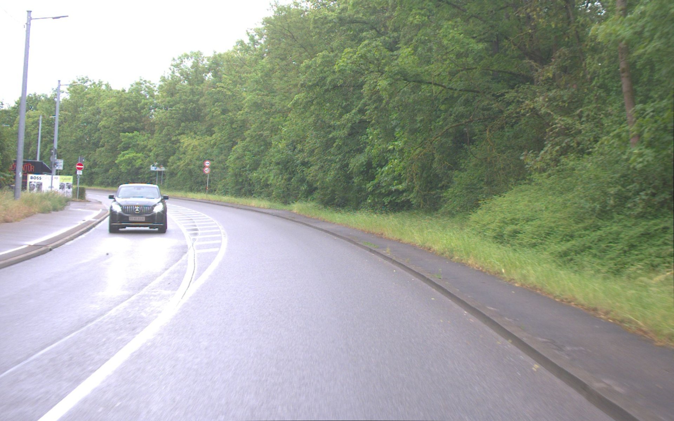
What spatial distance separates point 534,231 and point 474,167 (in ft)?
64.7

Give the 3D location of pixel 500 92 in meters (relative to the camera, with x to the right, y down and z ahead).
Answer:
(5.27, -3.60, 38.34)

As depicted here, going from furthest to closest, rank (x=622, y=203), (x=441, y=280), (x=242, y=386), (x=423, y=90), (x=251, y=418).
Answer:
(x=423, y=90) > (x=622, y=203) > (x=441, y=280) > (x=242, y=386) > (x=251, y=418)

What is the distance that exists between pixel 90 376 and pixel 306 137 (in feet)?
193

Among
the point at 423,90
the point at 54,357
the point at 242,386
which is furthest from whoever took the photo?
the point at 423,90

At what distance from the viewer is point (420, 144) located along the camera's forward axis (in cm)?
4578

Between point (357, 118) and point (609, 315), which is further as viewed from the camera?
point (357, 118)

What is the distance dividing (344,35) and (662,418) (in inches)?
2345

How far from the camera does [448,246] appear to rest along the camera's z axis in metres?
28.4

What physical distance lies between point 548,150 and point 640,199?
1357 cm

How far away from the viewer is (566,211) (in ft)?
85.3

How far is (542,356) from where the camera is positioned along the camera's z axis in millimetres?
10817

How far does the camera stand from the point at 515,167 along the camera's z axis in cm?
3999

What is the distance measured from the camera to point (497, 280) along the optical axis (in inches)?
760

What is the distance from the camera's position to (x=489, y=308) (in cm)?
1457

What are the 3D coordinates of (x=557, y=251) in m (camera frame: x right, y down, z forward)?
(4.38, 0.87, 23.59)

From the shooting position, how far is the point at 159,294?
689 inches

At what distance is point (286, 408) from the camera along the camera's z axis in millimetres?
8472

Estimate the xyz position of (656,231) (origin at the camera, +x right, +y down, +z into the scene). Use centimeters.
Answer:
(591, 47, 2208)

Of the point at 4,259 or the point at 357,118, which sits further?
the point at 357,118

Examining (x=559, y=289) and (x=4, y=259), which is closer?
(x=559, y=289)

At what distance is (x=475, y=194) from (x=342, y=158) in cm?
1955

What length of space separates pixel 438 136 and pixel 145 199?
11.2 m
